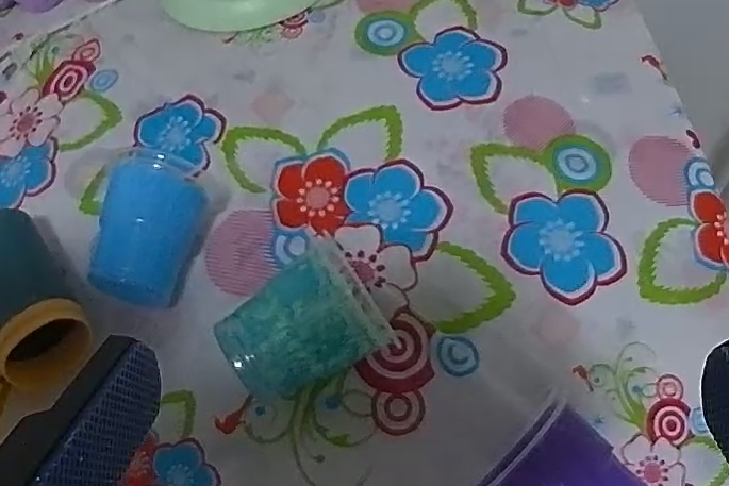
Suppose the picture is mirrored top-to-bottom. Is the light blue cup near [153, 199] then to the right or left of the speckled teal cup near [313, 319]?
left

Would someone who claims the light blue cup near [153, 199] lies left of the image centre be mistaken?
no

